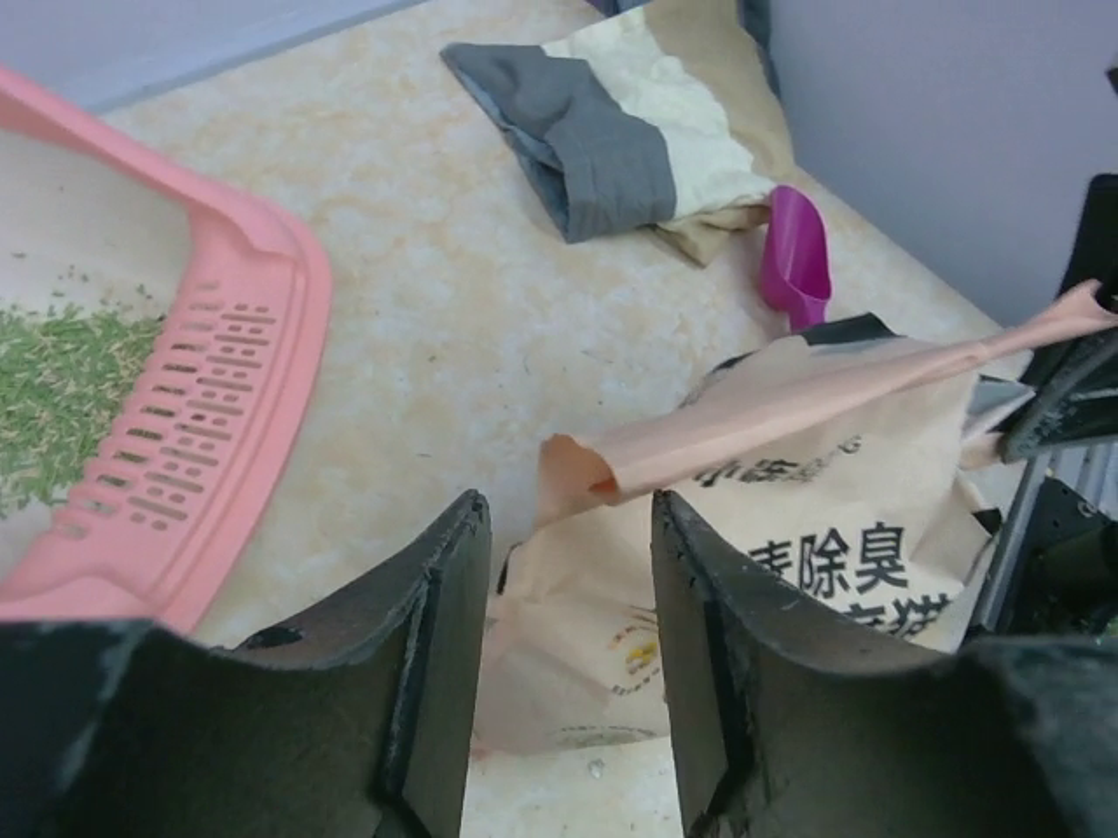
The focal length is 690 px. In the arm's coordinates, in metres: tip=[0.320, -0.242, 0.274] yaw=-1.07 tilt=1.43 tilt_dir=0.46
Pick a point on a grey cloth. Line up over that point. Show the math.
Grey cloth: pixel (596, 164)
Where the gripper would land: (452, 705)
Error right in the picture ≈ 0.068 m
Error up in the picture ≈ 0.384 m
Picture right, in the arm's axes = (cos(yaw), sin(yaw)) = (cos(-1.07), sin(-1.07)) = (0.480, -0.877)
Picture up, in the arm's axes = (-sin(yaw), cos(yaw)) = (0.877, 0.480)
Move = error right × picture right + error up × picture up = 0.068 × (0.480, -0.877) + 0.384 × (0.877, 0.480) = (0.369, 0.125) m
Target = tip + move = (0.320, -0.242) + (0.369, 0.125) = (0.689, -0.117) m
Distance to move = √(0.369² + 0.125²) = 0.390 m
Already lined up (within 0.02 m)? 0.390 ≥ 0.02, so no
